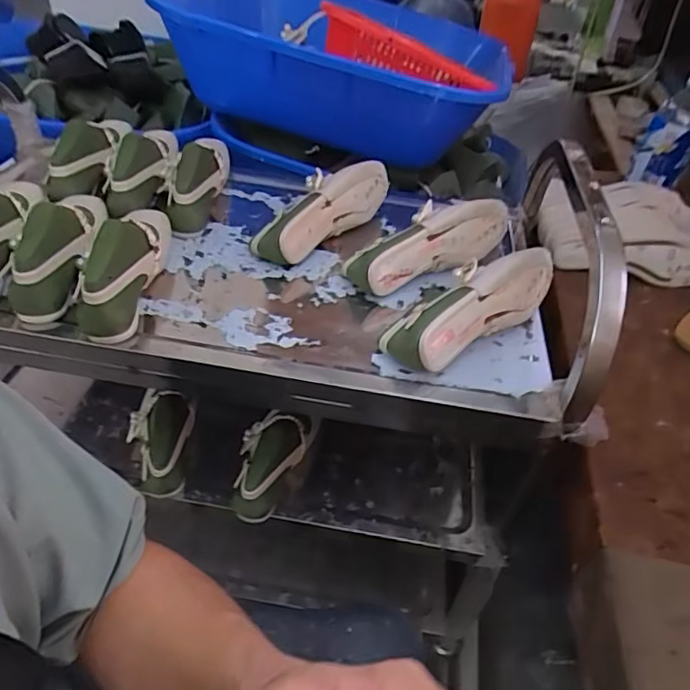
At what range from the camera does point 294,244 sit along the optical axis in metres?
0.706

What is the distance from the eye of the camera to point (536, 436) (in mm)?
556

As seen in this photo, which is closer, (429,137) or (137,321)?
(137,321)

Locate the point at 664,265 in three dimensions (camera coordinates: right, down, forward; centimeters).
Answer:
(45.1, -11.3, 76.5)

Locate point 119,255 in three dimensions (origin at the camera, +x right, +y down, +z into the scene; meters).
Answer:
(-0.239, -0.095, 0.575)

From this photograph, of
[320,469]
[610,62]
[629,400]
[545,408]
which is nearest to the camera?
[545,408]

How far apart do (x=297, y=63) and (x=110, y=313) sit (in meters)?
0.537

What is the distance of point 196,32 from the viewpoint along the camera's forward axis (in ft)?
2.915

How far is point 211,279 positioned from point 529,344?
15.75 inches

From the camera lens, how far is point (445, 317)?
0.553 m

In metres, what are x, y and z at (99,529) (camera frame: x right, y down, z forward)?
(-0.149, 0.112, 0.328)

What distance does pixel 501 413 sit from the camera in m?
0.544

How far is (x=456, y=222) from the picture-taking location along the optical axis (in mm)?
684

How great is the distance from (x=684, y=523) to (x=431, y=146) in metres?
0.708

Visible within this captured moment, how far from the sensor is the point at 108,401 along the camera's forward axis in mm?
873

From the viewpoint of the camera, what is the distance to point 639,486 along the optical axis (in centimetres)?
52.8

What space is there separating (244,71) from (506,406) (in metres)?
0.729

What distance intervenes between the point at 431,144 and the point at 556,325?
0.411m

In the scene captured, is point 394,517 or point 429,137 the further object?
point 429,137

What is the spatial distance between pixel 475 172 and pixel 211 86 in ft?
1.705

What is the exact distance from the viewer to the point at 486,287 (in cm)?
57.3

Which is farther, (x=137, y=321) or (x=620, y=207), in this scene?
(x=620, y=207)

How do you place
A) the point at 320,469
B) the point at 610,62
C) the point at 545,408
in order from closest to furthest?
the point at 545,408 < the point at 320,469 < the point at 610,62
